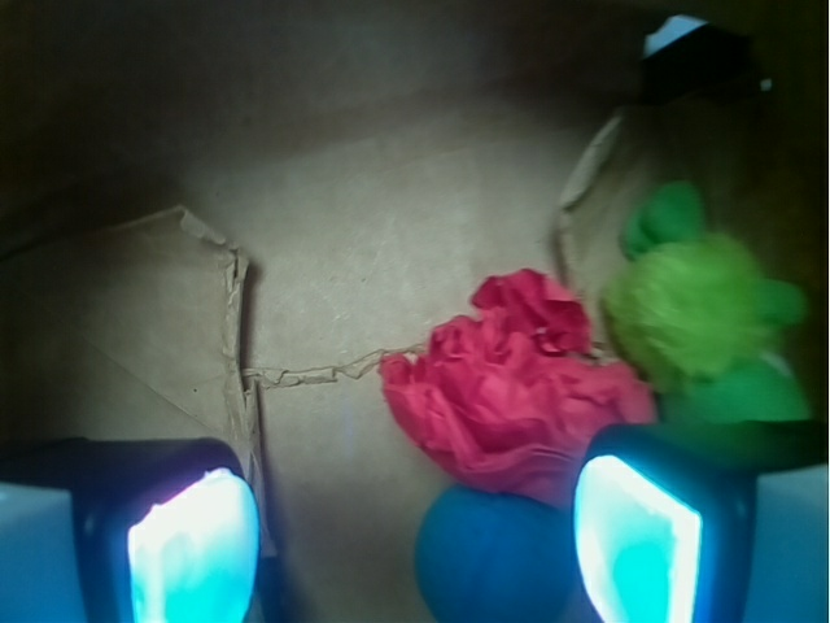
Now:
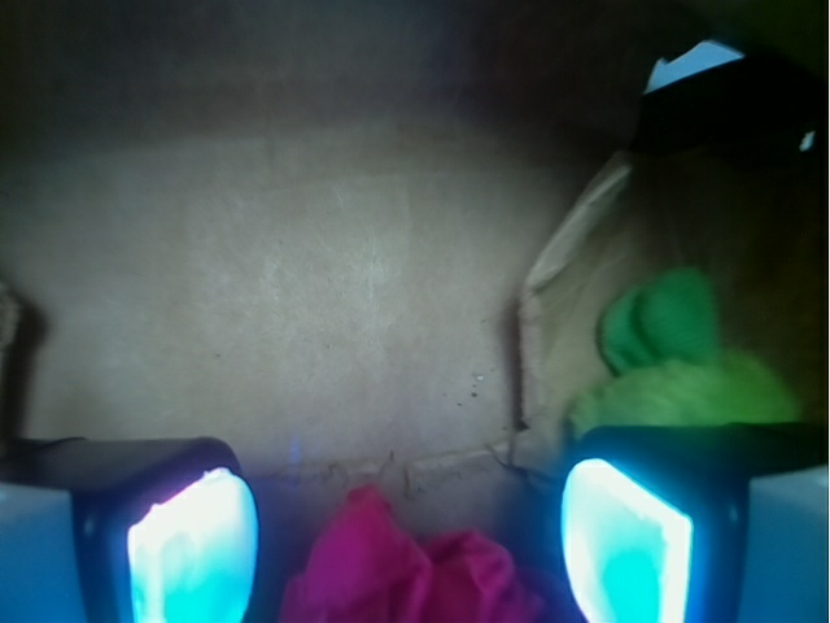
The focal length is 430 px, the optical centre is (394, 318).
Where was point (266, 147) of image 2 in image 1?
[377, 143]
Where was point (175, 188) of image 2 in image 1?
[324, 179]
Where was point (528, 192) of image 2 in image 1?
[563, 146]
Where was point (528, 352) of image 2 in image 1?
[567, 253]
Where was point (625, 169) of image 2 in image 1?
[618, 118]
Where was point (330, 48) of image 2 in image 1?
[412, 71]
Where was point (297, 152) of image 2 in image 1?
[398, 144]
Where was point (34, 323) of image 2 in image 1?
[252, 269]
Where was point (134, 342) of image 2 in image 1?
[312, 276]
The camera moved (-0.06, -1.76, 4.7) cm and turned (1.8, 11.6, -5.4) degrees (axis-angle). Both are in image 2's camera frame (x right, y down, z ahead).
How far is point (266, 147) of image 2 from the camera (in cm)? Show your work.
Same point in image 1: (377, 143)
Lens distortion: small
With the camera's turn undone = (377, 143) rotated by (-1.8, -11.6, 5.4) degrees = (305, 149)
Shift in x = 305 - 266 = 39 px
Pixels from centre = 305 - 394 = -89 px
Depth = (focal length × move right - pixels from centre × move ahead) / shift = (430 × (-0.06) - (-89) × 4.7) / 39 = (-25.8 - (-418.3)) / 39 = 392.5 / 39 = 10.1 cm
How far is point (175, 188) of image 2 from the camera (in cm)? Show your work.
Same point in image 1: (324, 179)
Lens distortion: small
With the camera's turn undone = (324, 179) rotated by (-1.8, -11.6, 5.4) degrees = (245, 177)
Shift in x = 245 - 175 = 70 px
Pixels from centre = 245 - 394 = -149 px
Depth = (focal length × move right - pixels from centre × move ahead) / shift = (430 × (-0.06) - (-149) × 4.7) / 70 = (-25.8 - (-700.3)) / 70 = 674.5 / 70 = 9.6 cm
